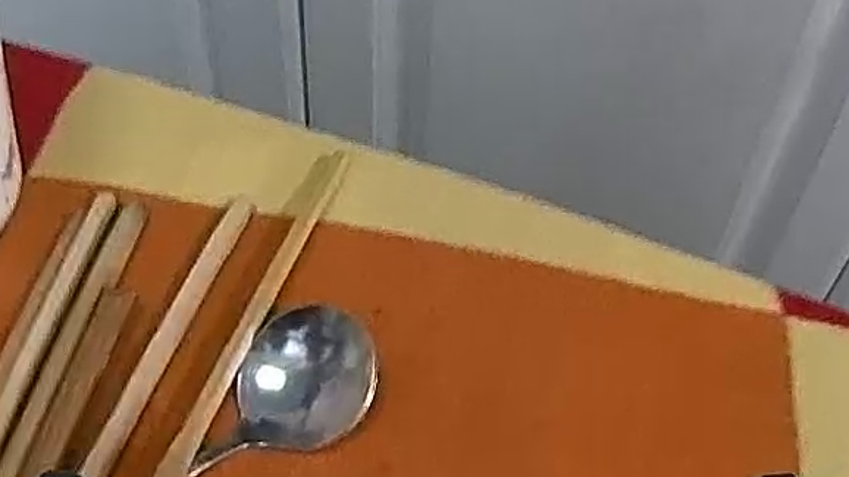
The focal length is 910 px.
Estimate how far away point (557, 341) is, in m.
0.266
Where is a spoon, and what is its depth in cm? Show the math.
Pixel: (306, 380)
Edges: (236, 381), (347, 435)
Size in pixels = sqrt((347 - 236)^2 + (435 - 381)^2) = 123 px
Actual size ≈ 3.3 cm
Depth = focal length * actual size / size in pixels = 910 * 3.3 / 123 = 24.4 cm
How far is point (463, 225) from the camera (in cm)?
29.5
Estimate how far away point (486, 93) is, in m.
0.649
